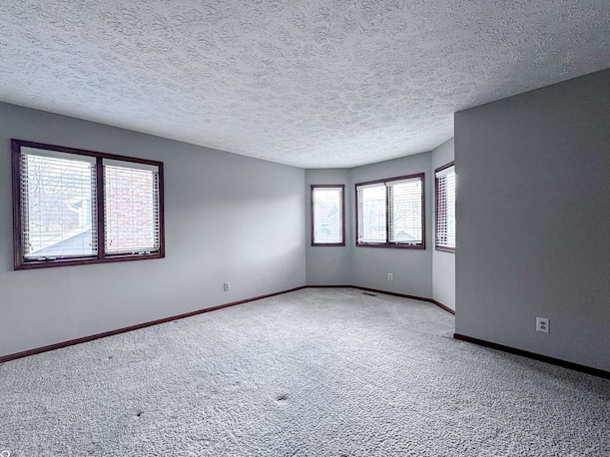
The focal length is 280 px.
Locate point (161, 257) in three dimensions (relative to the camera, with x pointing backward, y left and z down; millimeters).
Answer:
(-3704, 1914, 391)

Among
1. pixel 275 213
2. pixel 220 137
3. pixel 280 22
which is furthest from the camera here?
pixel 275 213

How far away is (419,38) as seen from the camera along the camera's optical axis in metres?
1.82

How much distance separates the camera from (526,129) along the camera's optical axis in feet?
8.71

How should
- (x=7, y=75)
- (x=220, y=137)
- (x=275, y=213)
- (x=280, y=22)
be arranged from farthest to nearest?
(x=275, y=213)
(x=220, y=137)
(x=7, y=75)
(x=280, y=22)

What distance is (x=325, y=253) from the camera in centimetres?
571

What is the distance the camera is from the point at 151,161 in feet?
11.9

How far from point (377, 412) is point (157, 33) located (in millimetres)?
2793

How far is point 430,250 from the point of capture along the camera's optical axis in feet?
15.1

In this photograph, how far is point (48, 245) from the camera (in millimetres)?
2898

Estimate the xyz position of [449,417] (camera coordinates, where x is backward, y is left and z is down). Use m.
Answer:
(-1.80, -0.92, 1.21)

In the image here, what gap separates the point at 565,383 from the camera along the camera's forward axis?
7.14 feet

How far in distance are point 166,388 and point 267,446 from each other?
1052 mm

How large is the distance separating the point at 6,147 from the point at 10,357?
6.61 feet

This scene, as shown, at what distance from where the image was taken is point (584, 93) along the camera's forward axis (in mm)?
2357

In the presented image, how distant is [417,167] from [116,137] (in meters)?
4.39

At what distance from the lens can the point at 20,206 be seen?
272 cm

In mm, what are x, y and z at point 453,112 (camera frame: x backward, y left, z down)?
(-3077, -1614, -1265)

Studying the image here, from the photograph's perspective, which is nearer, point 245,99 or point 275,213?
point 245,99

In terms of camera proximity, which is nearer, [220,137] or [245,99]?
[245,99]

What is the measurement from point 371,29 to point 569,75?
1.87 m

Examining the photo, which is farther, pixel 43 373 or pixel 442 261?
pixel 442 261

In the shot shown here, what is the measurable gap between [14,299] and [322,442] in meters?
3.17
